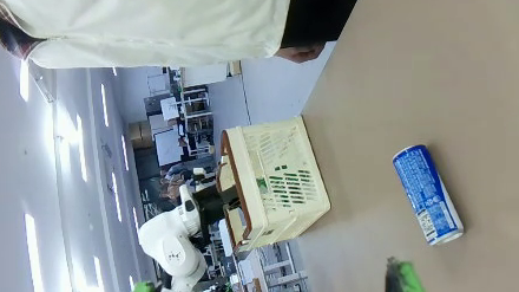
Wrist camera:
Query: From this photo, how wide is the blue can?
[1] 15mm [2] 50mm [3] 33mm [4] 22mm
Result: 2
Query: How far off is the blue can from whoever took this picture?
[1] 523mm [2] 1099mm [3] 4842mm [4] 2307mm
Result: 1
